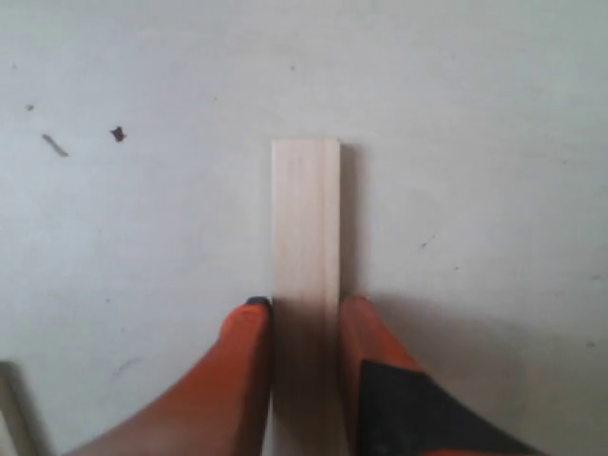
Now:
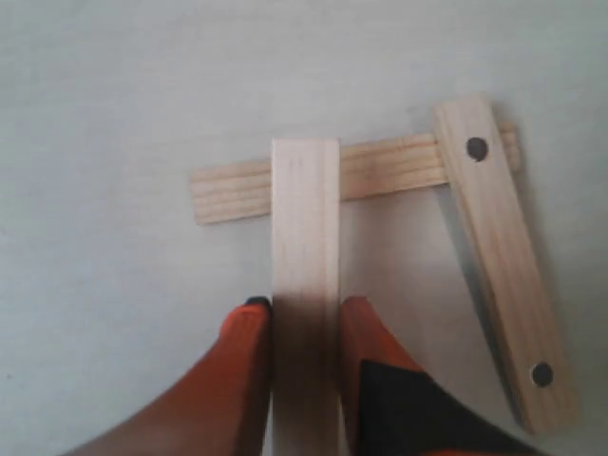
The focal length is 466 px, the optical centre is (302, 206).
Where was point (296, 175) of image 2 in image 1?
moved
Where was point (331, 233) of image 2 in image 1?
moved
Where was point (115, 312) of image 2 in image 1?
[410, 26]
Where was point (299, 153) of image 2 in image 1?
moved
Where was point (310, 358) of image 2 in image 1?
on the gripper
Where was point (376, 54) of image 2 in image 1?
out of view
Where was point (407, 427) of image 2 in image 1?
on the gripper
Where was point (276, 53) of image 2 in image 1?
out of view
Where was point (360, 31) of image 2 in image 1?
out of view
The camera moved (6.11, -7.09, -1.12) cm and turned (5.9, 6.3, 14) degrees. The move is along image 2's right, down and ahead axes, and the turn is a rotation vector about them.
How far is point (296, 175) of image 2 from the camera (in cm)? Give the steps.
Same point in image 1: it moved, so can't triangulate
Estimated depth ≈ 10.7 cm
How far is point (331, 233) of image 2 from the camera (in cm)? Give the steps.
Same point in image 1: it moved, so can't triangulate
Estimated depth ≈ 10.6 cm
